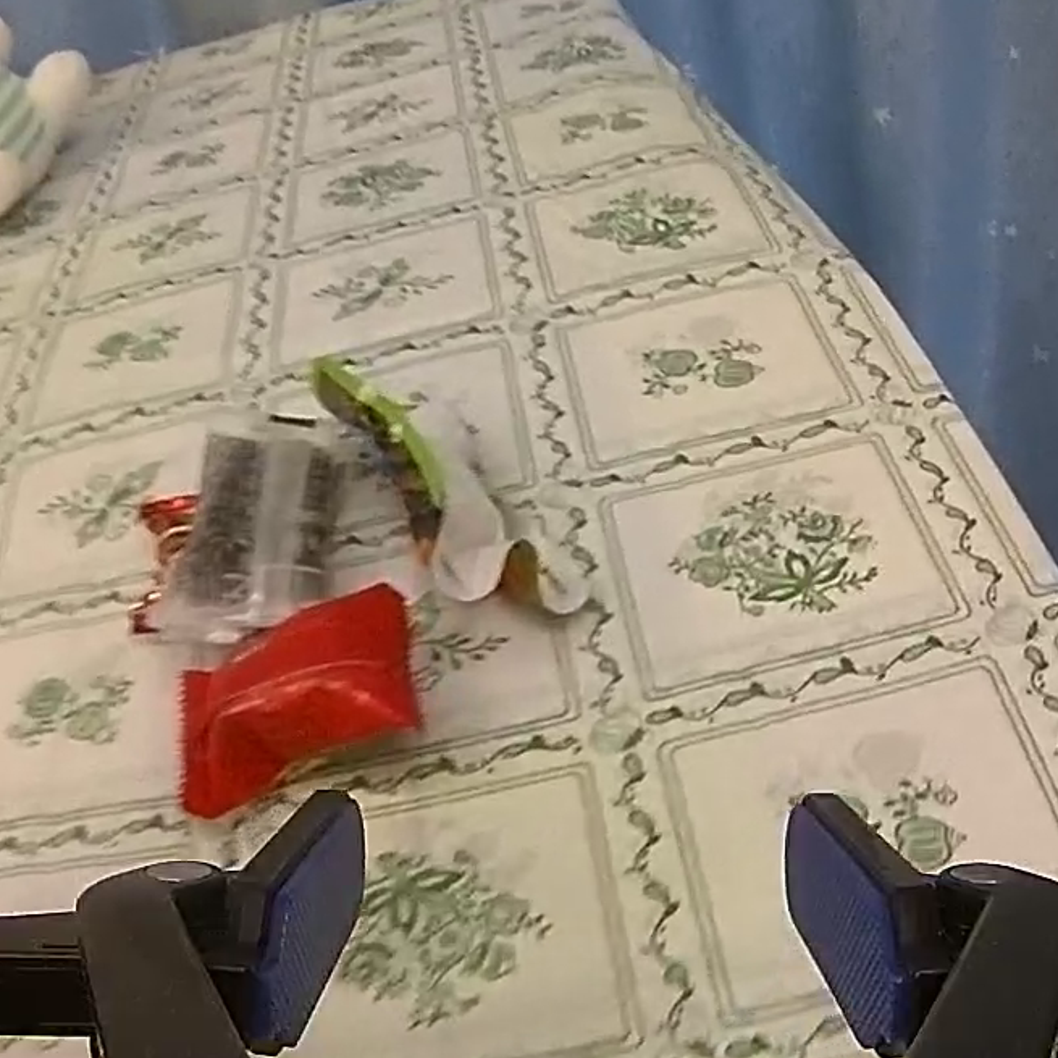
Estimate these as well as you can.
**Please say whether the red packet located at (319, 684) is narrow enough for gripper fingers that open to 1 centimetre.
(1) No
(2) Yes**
1

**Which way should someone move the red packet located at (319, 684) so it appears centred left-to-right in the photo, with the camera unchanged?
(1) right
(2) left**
1

